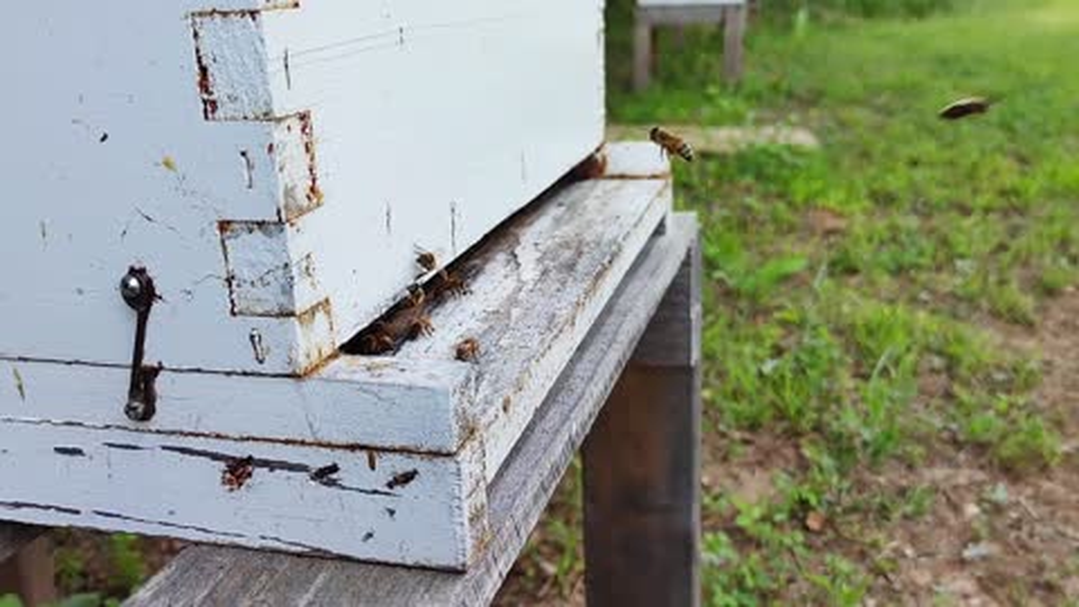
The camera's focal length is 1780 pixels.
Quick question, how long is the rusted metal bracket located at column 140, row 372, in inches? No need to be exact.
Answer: I'd put the rusted metal bracket located at column 140, row 372 at 2 in.
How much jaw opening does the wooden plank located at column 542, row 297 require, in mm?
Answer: That'd be about 57 mm.
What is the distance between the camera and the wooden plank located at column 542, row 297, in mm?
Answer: Depth: 747 mm.
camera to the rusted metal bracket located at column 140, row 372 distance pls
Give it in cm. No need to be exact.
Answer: About 63 cm.
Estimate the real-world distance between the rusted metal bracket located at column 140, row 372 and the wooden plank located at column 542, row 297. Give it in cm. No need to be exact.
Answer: Straight line: 19 cm.
